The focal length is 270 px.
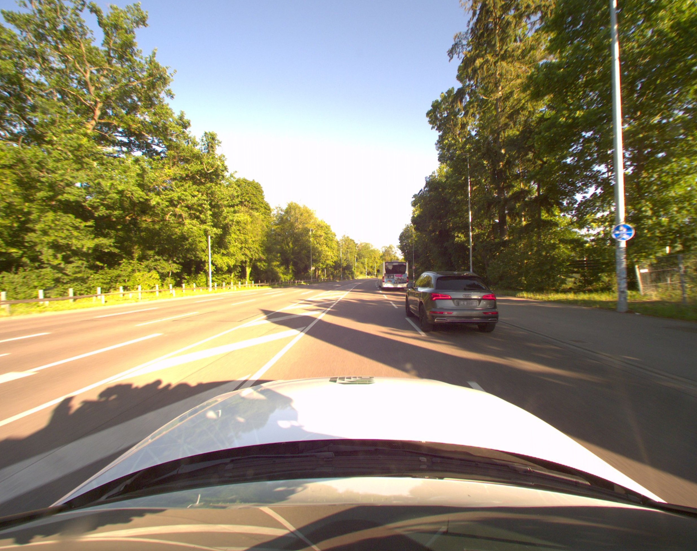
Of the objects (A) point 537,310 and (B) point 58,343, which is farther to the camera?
(A) point 537,310

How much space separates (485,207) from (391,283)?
33.2 ft

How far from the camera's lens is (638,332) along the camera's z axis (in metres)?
6.95

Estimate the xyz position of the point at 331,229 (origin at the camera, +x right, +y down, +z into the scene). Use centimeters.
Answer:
(-464, -1266, 7564)

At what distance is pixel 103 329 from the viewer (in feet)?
26.9

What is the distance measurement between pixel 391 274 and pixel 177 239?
23055 millimetres

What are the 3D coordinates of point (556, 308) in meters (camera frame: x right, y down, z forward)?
(8.86, 1.37, 11.67)

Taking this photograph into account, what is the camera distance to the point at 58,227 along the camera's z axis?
17.0 meters

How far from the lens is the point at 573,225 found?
19323mm

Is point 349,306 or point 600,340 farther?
point 349,306

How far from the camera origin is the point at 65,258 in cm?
1854

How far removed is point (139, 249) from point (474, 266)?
117ft

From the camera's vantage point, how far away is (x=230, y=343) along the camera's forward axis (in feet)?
20.6

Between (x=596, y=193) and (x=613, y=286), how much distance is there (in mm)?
5023

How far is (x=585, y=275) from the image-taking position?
58.0 ft

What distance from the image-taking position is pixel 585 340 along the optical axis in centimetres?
630

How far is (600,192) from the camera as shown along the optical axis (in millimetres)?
14736

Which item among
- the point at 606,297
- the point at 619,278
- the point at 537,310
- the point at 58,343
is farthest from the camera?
the point at 619,278

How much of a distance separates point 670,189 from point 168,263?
36382mm

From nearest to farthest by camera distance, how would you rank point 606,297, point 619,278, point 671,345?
1. point 671,345
2. point 606,297
3. point 619,278

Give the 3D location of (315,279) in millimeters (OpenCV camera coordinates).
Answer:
(-8113, 929, 66196)

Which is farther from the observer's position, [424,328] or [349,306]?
[349,306]

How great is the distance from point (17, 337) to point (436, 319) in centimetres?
1077
